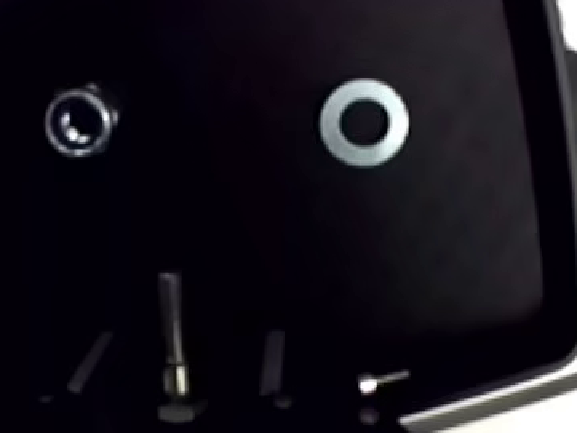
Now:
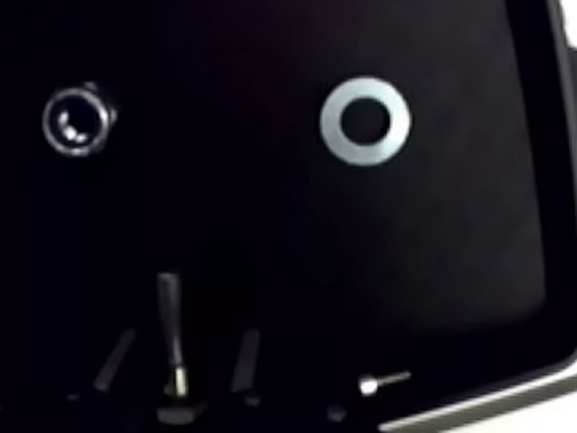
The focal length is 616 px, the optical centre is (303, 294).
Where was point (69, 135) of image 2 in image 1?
[71, 136]
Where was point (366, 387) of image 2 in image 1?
[365, 386]
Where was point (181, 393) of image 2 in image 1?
[182, 392]
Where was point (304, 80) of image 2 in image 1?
[303, 82]
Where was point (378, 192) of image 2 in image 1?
[376, 193]
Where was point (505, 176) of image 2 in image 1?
[503, 177]
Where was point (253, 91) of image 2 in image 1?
[253, 93]
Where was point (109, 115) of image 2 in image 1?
[111, 117]
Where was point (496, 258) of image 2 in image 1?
[494, 258]
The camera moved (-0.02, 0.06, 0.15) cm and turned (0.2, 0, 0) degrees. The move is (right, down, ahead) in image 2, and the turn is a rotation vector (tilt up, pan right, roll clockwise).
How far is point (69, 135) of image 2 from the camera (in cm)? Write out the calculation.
In image 1: (71, 136)
Lens distortion: too large to triangulate
Depth by eye: about 14.7 cm
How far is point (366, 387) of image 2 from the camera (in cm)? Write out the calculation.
In image 1: (365, 386)
Lens distortion: small
With the camera's turn undone = (365, 386) rotated by (-0.2, 0, 0) degrees = (365, 388)
Parallax in x = 365 - 366 = -1 px, too small to triangulate
Depth by eye: about 19.0 cm
